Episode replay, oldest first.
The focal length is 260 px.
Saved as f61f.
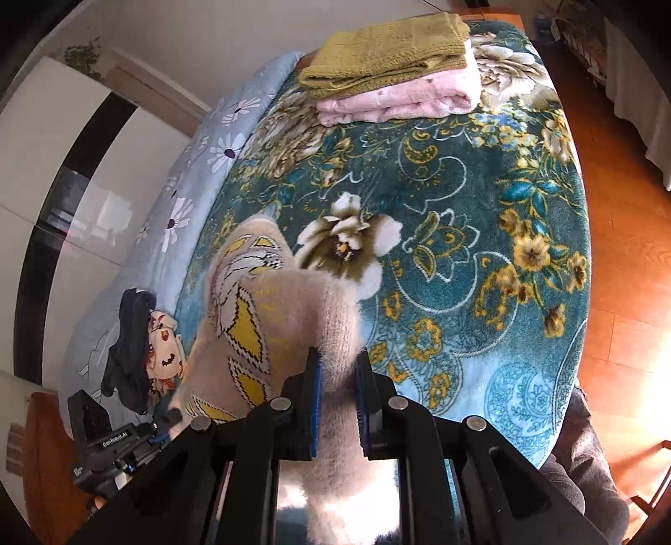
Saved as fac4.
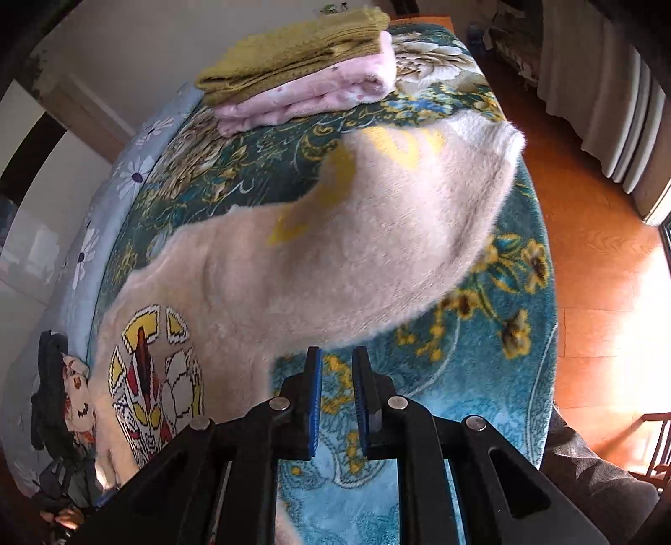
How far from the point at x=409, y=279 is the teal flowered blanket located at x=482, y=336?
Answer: 62 mm
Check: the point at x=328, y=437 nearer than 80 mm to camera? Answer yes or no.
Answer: no
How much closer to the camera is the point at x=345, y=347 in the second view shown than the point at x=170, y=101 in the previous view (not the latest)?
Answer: 1966 mm
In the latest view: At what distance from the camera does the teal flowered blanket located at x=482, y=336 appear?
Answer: 142 mm
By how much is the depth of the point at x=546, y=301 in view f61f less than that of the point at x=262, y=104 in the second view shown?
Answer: 102 mm
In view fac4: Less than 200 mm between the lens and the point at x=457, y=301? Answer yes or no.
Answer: yes
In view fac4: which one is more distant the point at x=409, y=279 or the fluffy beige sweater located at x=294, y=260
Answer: the fluffy beige sweater located at x=294, y=260
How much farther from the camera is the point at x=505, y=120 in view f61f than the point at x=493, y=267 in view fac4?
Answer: 76 mm
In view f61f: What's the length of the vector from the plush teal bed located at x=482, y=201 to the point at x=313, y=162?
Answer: 302 mm
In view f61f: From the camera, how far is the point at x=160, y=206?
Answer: 980 mm
